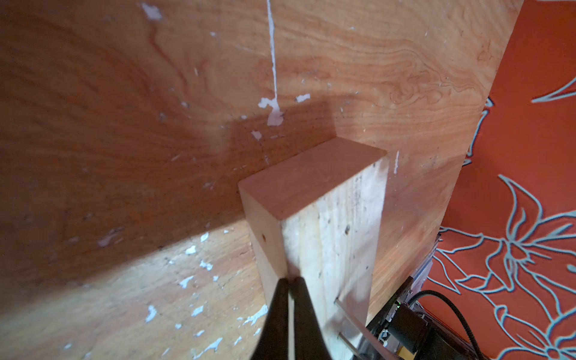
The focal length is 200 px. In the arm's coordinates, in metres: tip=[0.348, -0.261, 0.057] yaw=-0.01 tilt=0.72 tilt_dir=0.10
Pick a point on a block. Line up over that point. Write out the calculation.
Block: at (330, 218)
Spot straight below the gripper: (264, 259)
Error right in the image ≈ 0.023 m
Error up in the image ≈ 0.028 m
Image right, in the arm's axes = (cos(yaw), sin(yaw)) = (cos(-0.01), sin(-0.01)) = (1.000, -0.010)
Image up, in the arm's axes = (-sin(yaw), cos(yaw)) = (0.010, 1.000)
Move = error right × image right + error up × image up = 0.023 × (1.000, -0.010) + 0.028 × (0.010, 1.000) = (0.023, 0.028) m
Goal = tip + move = (0.348, -0.261) + (0.023, 0.028) = (0.371, -0.233) m
Length of the move = √(0.023² + 0.028²) = 0.036 m
Lined up before the move (within 0.02 m)? 0.036 ≥ 0.02, so no
